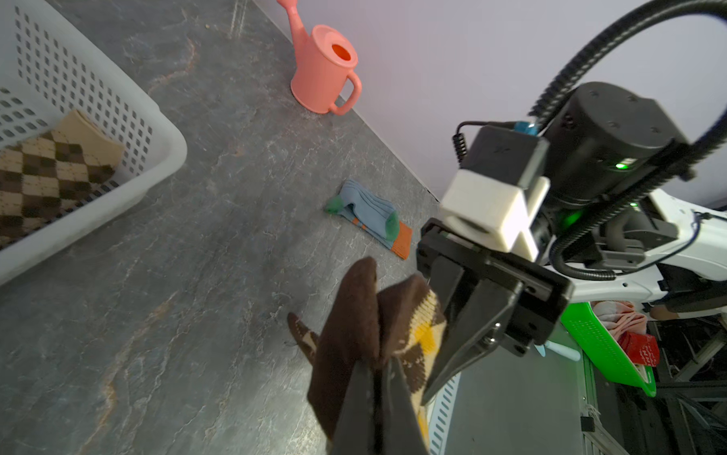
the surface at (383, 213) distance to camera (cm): 53.3
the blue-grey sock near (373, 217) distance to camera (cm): 51.8
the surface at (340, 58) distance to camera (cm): 48.9
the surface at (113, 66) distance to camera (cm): 27.9
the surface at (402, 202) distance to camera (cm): 60.5
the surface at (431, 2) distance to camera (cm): 50.4
